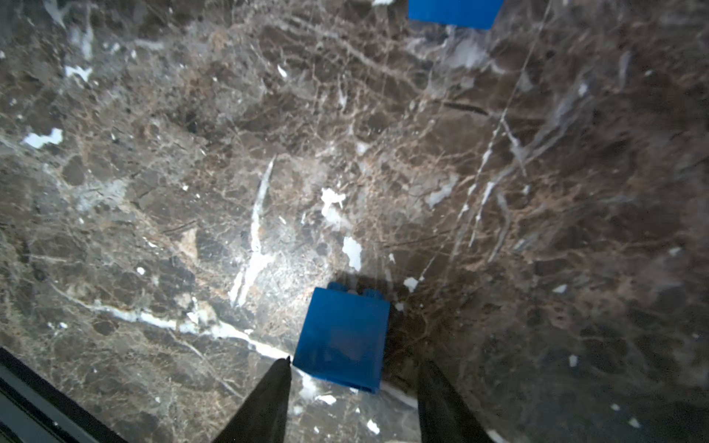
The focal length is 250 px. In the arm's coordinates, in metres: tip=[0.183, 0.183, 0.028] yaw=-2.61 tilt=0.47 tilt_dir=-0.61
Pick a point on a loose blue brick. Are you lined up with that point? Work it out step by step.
Loose blue brick: pixel (342, 340)
Going straight down, the gripper lands at: (352, 369)
Gap right in the picture: about -0.004 m
Gap up in the picture: about 0.011 m
Picture right, in the arm's axes = (cos(yaw), sin(yaw)) = (cos(-2.61), sin(-2.61)) = (-0.862, -0.507)
Picture up, in the arm's axes = (-sin(yaw), cos(yaw)) = (0.507, -0.862)
Move = gap right * picture right + gap up * picture up = -0.004 * (-0.862, -0.507) + 0.011 * (0.507, -0.862) = (0.009, -0.007) m
Target = tip + move = (0.183, 0.183) + (0.009, -0.007) = (0.192, 0.176) m
Distance to move = sqrt(0.009^2 + (-0.007)^2) = 0.011 m
Lined up (within 0.02 m)? 0.011 < 0.02, so yes
